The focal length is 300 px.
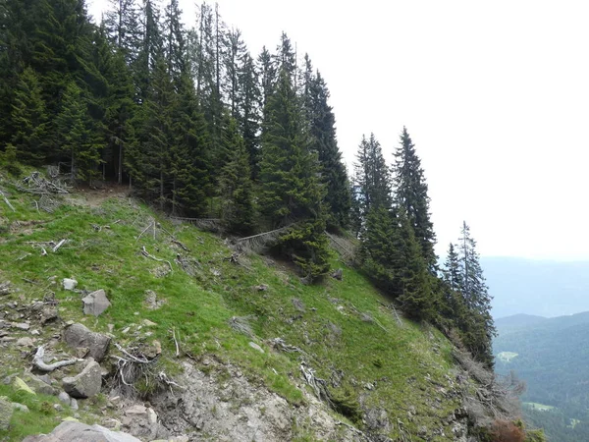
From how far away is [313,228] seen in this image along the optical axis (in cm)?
2261

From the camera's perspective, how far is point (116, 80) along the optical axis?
22.5 m

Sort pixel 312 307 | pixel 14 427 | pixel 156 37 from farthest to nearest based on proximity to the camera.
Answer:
pixel 156 37, pixel 312 307, pixel 14 427

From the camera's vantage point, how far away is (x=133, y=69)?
30125mm

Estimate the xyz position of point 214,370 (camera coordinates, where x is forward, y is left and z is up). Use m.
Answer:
(10.43, 2.81, -5.26)

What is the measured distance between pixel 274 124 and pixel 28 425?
22.0 meters

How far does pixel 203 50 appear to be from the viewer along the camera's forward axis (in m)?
43.3

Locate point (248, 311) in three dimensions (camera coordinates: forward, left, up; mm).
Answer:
(16578, 2548, -5068)

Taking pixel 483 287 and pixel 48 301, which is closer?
pixel 48 301

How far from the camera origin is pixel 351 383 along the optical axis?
16.0m

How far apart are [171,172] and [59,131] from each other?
22.9 feet

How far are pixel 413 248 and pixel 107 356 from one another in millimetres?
24401

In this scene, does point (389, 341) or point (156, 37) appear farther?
point (156, 37)

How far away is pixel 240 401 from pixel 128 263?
26.4 ft

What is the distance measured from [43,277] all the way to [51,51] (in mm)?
18961

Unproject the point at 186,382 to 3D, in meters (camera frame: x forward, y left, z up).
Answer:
(9.79, 3.57, -5.32)

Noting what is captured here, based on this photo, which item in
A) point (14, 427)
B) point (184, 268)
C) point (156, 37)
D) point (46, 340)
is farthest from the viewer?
point (156, 37)

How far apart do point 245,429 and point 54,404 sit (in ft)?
17.3

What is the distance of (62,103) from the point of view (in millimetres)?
19672

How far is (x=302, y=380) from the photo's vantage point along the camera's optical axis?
41.5 ft

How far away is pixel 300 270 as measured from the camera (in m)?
22.6

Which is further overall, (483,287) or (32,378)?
(483,287)

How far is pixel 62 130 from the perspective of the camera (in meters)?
18.9
